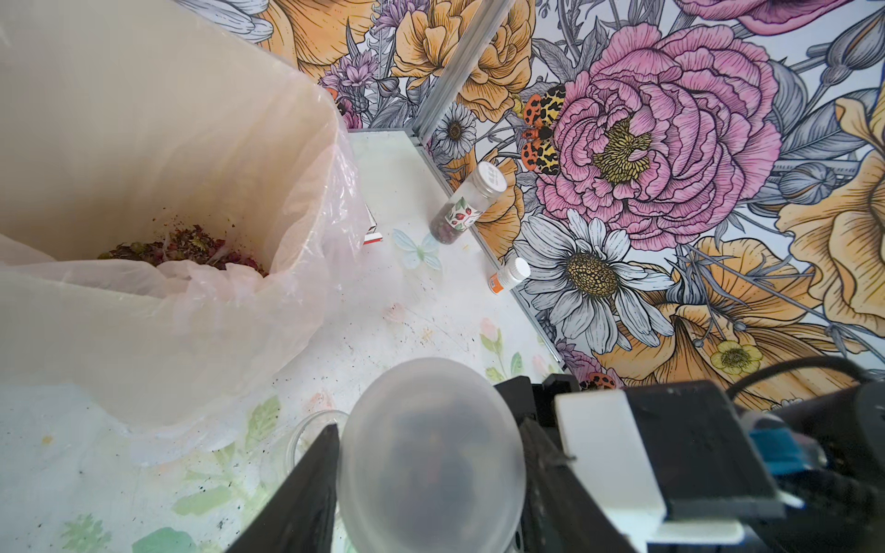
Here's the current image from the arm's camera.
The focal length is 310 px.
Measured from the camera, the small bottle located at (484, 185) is 53.7 centimetres away.
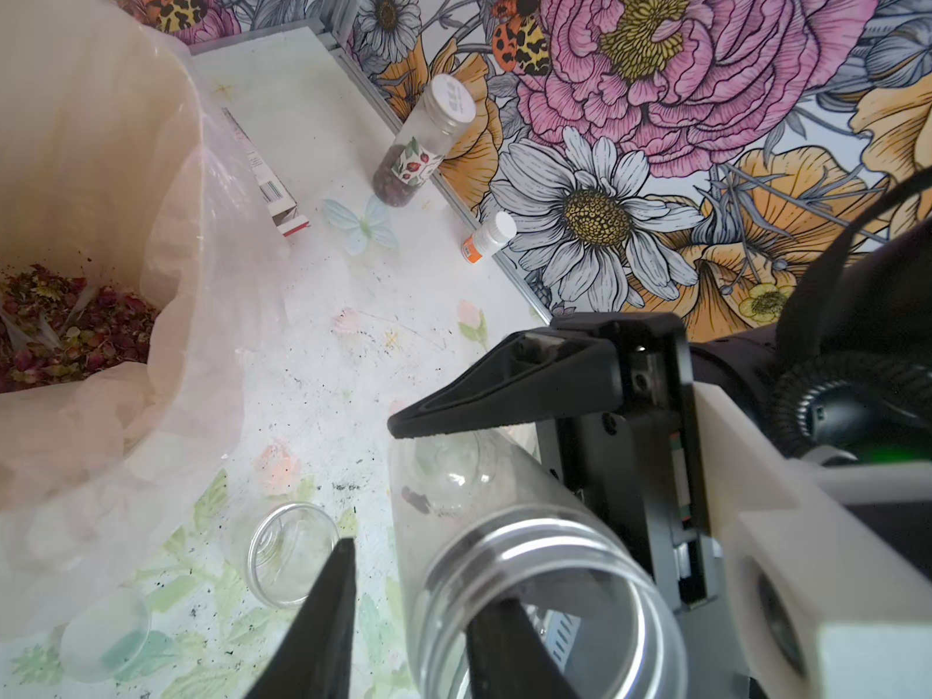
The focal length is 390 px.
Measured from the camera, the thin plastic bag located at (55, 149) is 22.8 centimetres away.
